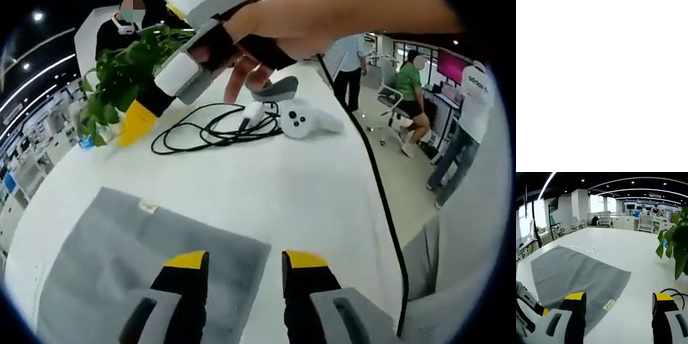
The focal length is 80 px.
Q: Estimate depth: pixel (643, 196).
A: 462.0 cm
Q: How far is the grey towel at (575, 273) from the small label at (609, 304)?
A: 20.8 cm
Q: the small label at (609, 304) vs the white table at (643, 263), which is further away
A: the white table
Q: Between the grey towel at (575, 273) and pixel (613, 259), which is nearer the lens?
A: the grey towel at (575, 273)
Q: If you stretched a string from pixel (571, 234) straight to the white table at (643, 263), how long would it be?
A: 96.9 cm
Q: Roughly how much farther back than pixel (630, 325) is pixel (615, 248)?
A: 36.6 cm
